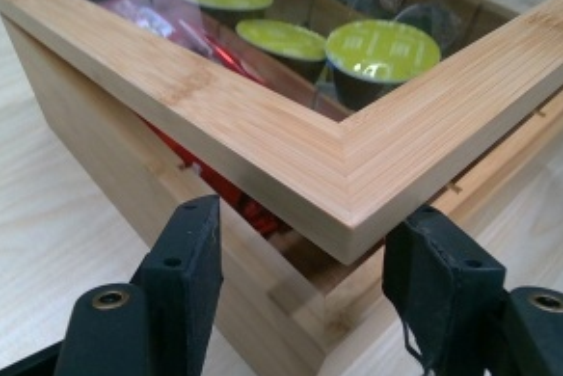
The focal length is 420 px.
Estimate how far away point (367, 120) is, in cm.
9.7
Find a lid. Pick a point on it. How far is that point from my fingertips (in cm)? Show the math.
Where the fingertips would meet: at (305, 238), depth: about 11.4 cm
Lid: at (382, 51), depth: about 19.2 cm
Ahead = object depth - fingertip depth = 19.2 - 11.4 = 7.8 cm
Right of the fingertips: about 4.2 cm
Down from the fingertips: about -8.1 cm
Straight-line distance = sqrt(ahead^2 + right^2 + down^2) = sqrt(7.8^2 + 4.2^2 + (-8.1)^2) = 12.0 cm
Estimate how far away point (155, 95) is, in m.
0.110
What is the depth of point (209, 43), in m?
0.200
